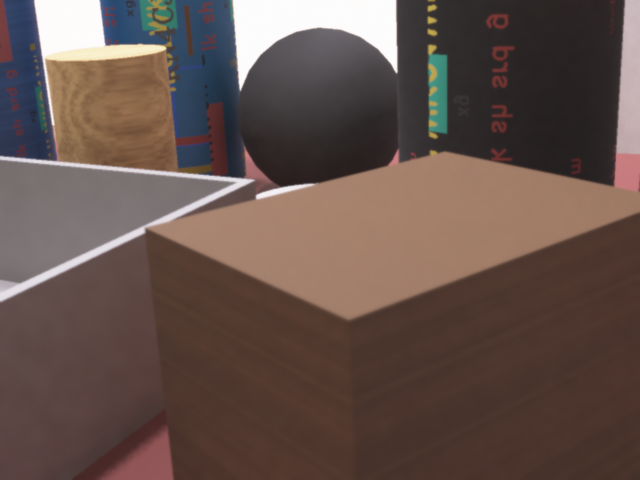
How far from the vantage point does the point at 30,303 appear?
166 millimetres

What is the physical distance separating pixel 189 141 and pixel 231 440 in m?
0.224

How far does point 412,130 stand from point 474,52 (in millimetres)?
33

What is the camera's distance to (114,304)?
0.187 m

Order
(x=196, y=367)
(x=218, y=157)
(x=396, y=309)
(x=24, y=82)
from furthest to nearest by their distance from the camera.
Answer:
1. (x=218, y=157)
2. (x=24, y=82)
3. (x=196, y=367)
4. (x=396, y=309)

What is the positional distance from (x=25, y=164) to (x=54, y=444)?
0.369ft

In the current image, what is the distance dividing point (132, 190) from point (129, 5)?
122 millimetres

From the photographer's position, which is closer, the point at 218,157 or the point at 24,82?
the point at 24,82

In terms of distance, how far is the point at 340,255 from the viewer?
0.452 feet

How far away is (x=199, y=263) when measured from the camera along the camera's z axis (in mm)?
143

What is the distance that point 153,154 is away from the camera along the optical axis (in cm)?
28.8

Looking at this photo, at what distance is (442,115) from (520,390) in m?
0.128

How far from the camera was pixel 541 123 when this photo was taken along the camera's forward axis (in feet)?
0.811

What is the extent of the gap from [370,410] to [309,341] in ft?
0.040

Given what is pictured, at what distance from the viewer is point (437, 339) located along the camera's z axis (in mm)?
126

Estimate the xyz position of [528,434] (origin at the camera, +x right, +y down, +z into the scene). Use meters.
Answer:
(0.034, 0.031, 0.145)

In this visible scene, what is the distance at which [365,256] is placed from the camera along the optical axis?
137 mm

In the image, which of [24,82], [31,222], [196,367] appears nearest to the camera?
[196,367]

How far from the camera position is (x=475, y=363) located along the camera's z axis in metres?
0.133

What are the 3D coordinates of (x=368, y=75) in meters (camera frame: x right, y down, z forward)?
(0.018, -0.060, 0.332)

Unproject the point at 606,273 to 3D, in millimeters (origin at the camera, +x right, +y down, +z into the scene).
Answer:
(47, 6, 149)

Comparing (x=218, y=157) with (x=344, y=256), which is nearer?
(x=344, y=256)
